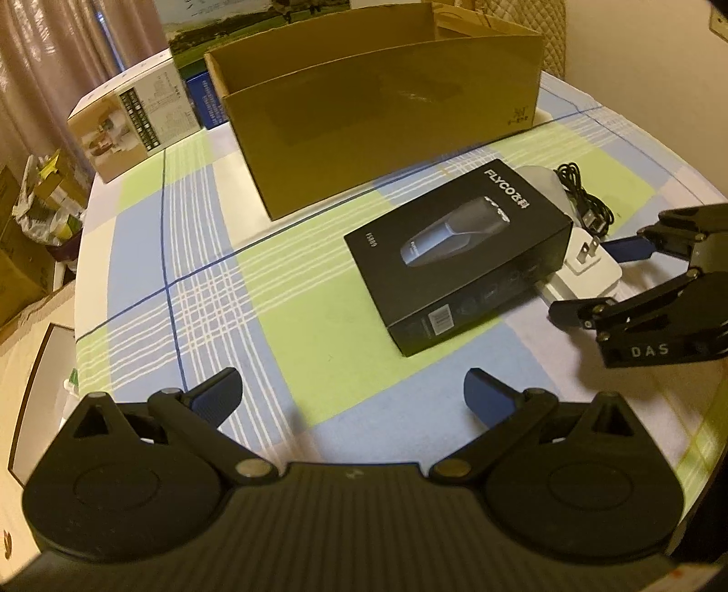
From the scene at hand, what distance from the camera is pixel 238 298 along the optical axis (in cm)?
25.2

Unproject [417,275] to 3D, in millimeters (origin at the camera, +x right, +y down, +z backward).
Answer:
(33, -8, -183)

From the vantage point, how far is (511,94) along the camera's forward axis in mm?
285

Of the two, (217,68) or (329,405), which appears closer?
(329,405)

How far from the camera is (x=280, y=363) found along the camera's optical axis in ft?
0.708

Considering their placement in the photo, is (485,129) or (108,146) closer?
(485,129)

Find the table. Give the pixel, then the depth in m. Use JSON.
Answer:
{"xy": [182, 273], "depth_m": 0.273}

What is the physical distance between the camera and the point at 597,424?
69 mm

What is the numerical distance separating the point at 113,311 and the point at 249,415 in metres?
0.182

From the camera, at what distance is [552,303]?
19.4 centimetres

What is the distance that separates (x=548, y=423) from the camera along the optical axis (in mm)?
77

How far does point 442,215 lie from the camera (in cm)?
19.6

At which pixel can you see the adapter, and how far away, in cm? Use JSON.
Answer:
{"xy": [587, 278], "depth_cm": 18.7}

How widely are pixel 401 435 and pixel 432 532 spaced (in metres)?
0.144

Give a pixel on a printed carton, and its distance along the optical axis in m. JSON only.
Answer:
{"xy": [132, 123], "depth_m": 0.357}

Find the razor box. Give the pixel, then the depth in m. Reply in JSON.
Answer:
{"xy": [460, 255], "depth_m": 0.179}

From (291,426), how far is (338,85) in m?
0.233

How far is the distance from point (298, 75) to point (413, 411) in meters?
0.229

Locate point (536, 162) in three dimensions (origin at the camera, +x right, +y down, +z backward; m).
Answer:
(0.189, -0.134, -0.304)

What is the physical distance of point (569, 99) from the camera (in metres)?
0.382

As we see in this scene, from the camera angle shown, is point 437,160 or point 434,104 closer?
point 434,104
